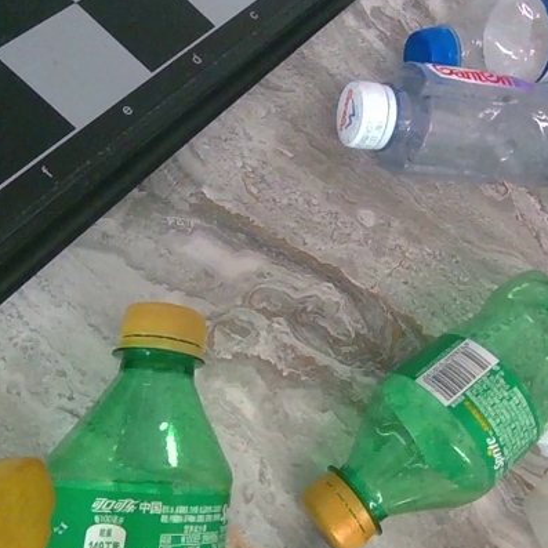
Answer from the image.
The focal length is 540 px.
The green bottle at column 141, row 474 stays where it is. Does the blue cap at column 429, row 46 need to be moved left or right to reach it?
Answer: left
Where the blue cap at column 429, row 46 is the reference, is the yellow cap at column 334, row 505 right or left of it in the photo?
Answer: left
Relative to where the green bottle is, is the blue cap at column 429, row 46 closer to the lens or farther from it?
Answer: farther
